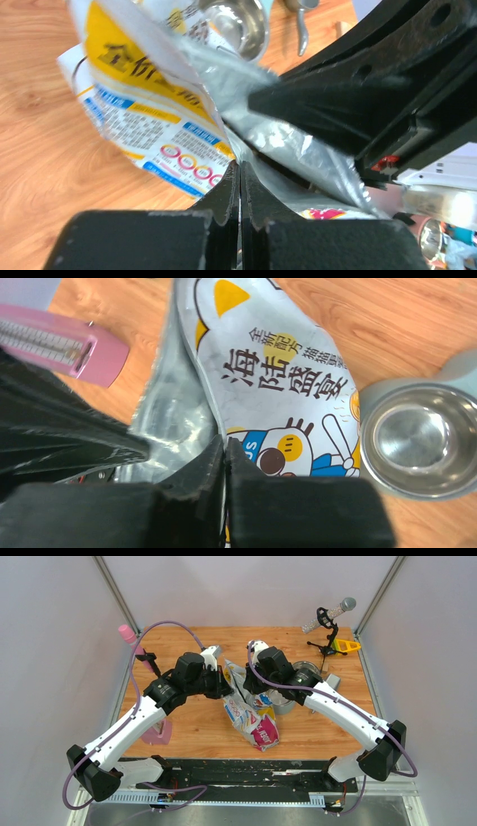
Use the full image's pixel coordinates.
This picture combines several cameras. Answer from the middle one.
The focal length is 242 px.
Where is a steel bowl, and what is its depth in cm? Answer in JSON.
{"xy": [419, 441], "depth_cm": 30.4}
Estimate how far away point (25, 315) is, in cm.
33.4
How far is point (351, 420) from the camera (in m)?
0.217
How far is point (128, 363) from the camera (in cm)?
45.4
